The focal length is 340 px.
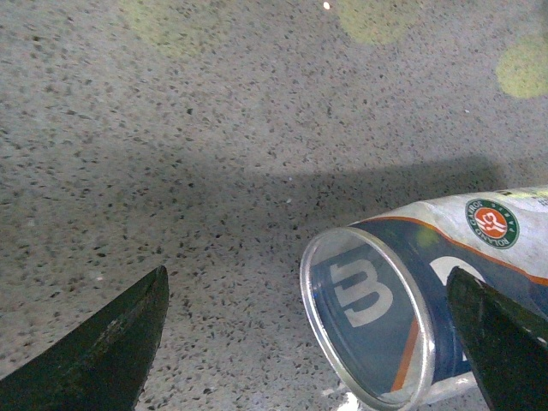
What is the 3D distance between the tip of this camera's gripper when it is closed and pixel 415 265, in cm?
4.9

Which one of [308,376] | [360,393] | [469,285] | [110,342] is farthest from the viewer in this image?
[308,376]

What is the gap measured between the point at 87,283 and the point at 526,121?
1.165ft

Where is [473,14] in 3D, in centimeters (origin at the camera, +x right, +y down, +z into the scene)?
(17.4, -17.1, 29.4)

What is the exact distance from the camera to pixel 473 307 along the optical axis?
0.089 meters

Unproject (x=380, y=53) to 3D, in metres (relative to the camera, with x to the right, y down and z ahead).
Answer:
(0.073, -0.107, 0.231)

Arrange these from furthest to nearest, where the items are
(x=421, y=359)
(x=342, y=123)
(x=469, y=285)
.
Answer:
(x=342, y=123) → (x=421, y=359) → (x=469, y=285)

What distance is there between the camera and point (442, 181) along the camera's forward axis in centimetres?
23.4

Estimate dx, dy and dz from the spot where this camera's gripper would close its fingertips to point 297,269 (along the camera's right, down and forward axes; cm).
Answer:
(0.3, 0.8, 7.0)

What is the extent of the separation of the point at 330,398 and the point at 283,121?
0.472 ft

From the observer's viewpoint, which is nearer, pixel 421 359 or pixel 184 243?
pixel 421 359

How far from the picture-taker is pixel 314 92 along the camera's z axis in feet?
0.653

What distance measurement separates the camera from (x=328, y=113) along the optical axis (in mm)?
201

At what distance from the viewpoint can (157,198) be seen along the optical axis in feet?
0.487

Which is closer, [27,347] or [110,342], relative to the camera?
[110,342]

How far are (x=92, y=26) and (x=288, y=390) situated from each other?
18.7 centimetres

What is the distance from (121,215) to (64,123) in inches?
1.71

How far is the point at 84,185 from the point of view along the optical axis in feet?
0.449

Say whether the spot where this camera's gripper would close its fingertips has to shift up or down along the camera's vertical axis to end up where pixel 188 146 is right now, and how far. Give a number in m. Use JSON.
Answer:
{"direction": "up", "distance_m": 0.051}

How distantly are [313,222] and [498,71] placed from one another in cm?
24.4

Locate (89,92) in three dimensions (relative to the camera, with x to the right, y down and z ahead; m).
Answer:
(-0.079, -0.050, 0.144)

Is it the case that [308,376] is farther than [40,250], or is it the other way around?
[308,376]

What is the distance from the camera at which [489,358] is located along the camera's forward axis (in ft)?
0.277

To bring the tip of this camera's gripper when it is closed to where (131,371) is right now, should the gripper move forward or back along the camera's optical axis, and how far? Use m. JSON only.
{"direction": "back", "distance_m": 0.022}

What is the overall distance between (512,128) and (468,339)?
10.51 inches

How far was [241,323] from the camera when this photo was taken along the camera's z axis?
15.4 cm

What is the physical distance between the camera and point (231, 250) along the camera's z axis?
0.521 feet
